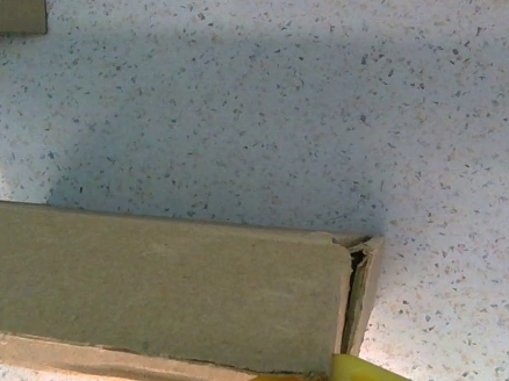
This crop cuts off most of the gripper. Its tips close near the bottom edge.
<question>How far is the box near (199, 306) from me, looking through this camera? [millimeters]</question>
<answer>100 mm</answer>
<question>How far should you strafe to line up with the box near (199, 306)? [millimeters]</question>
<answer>29 mm to the left</answer>
